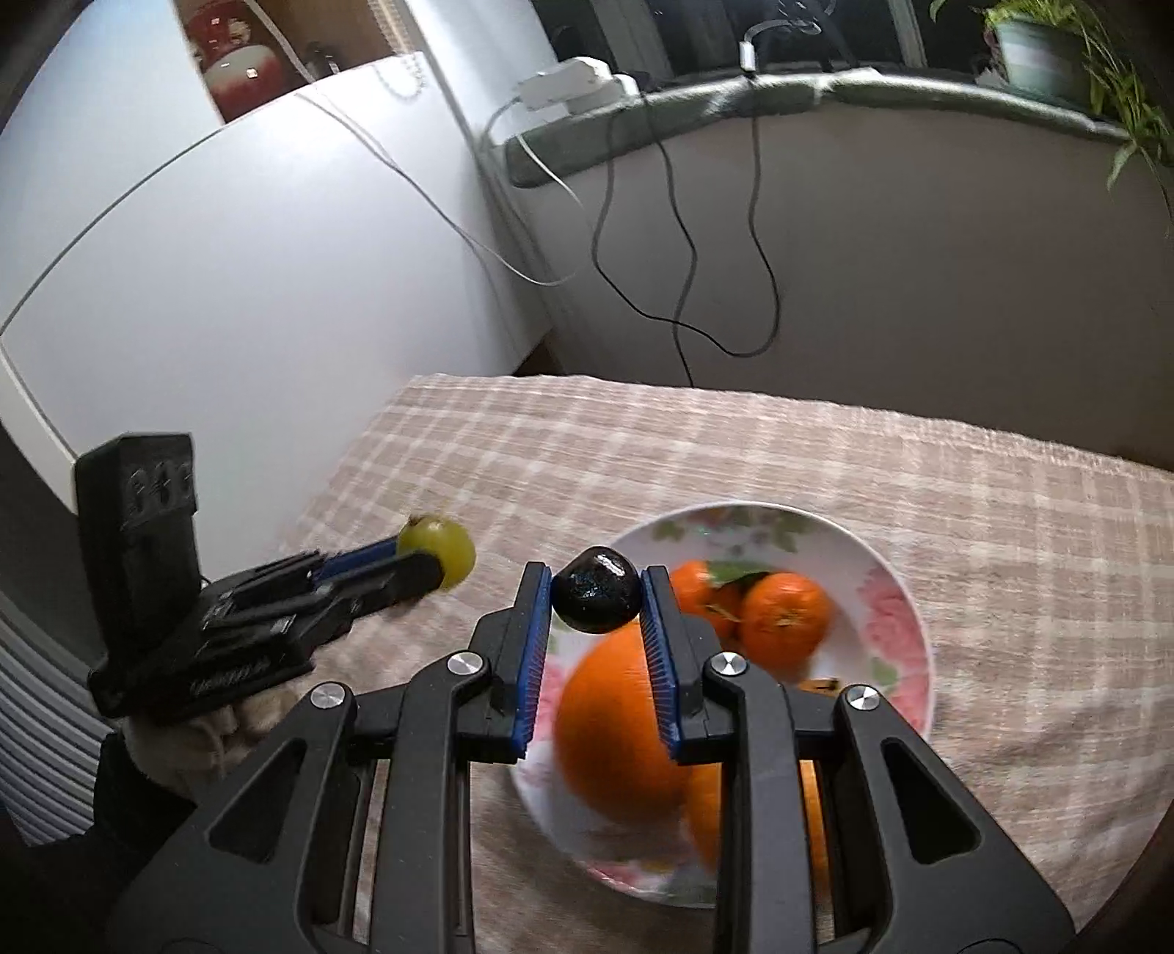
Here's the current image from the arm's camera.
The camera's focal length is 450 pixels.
Quick check: how far is the flowered plate at [891, 609] from the dark fruit at [596, 591]? Spell it out.

thirteen centimetres

Quick one: is the dark fruit under 5 centimetres wide?

yes

